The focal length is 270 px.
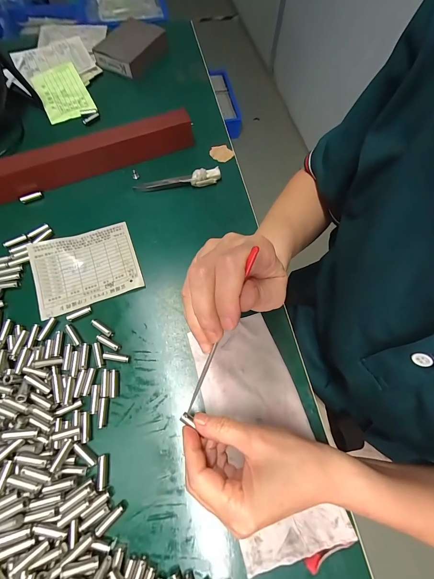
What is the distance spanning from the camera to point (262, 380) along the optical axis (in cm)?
25.8

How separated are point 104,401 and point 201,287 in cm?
16.6

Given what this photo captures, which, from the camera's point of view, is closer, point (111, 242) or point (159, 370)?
point (159, 370)

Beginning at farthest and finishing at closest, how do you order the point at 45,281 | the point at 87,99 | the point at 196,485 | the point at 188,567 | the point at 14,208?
1. the point at 87,99
2. the point at 14,208
3. the point at 45,281
4. the point at 188,567
5. the point at 196,485

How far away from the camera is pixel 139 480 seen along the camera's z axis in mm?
231

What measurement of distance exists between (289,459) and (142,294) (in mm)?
201

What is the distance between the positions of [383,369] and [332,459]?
0.07m

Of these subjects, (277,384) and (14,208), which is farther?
(14,208)

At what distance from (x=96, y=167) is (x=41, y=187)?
0.07m

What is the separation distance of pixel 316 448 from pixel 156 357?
158mm

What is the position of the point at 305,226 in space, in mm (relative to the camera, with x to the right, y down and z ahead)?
(97, -69, 298)

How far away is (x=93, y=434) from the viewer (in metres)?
0.24

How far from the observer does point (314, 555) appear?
20.9 centimetres

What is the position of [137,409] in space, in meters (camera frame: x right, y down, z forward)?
(-0.073, 0.109, 0.250)

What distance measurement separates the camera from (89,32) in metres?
0.45

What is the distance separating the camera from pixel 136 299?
29.1 centimetres

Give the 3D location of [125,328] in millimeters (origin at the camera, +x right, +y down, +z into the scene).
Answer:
(-94, 40, 281)

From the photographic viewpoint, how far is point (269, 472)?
7.16 inches

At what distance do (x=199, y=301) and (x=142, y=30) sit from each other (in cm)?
52.6

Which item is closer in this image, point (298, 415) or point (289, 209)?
point (298, 415)

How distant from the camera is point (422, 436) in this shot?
0.20 m

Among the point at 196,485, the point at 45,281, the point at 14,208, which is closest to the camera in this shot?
the point at 196,485

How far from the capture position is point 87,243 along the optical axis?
314 mm
